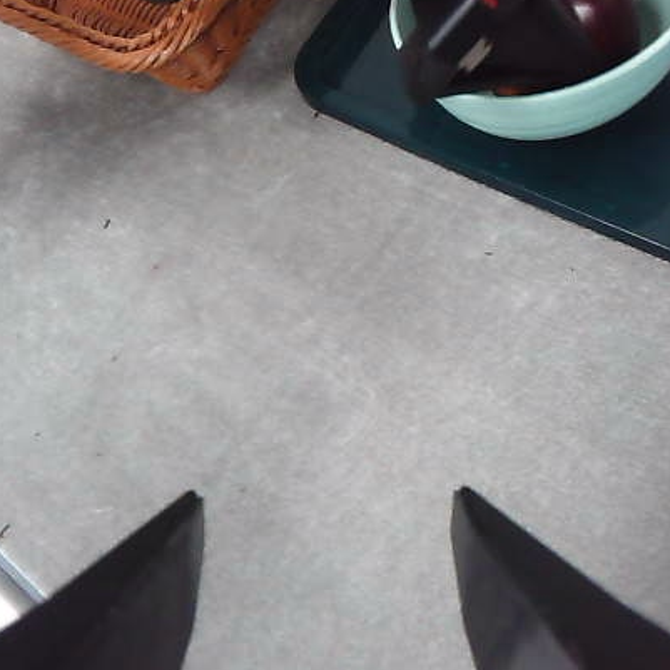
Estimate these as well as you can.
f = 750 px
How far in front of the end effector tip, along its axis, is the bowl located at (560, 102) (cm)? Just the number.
17.0
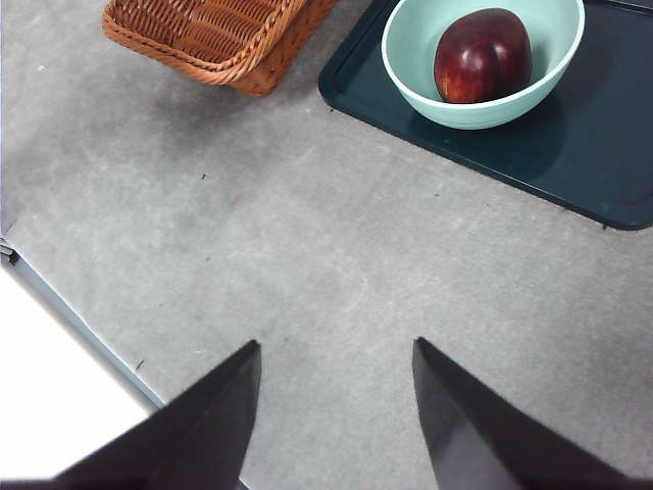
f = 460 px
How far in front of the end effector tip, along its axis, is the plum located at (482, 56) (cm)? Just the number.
19.7
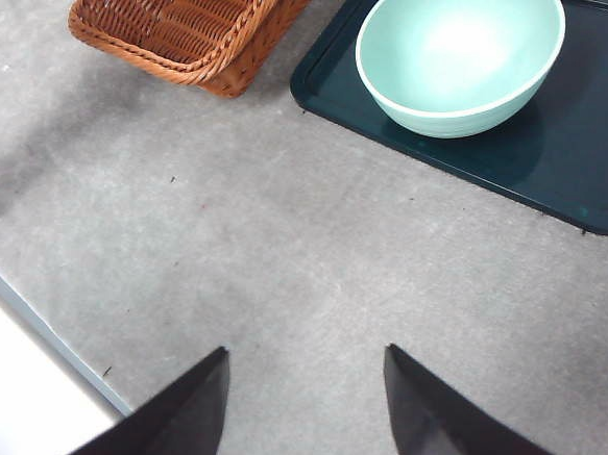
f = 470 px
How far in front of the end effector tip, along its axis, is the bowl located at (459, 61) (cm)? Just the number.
26.1
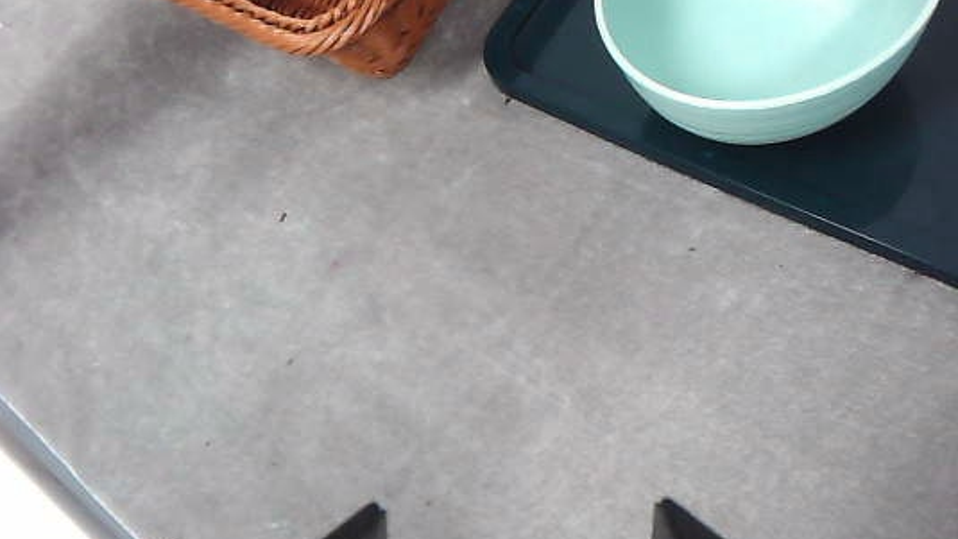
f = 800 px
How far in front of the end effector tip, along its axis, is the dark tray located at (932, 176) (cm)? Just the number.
19.3
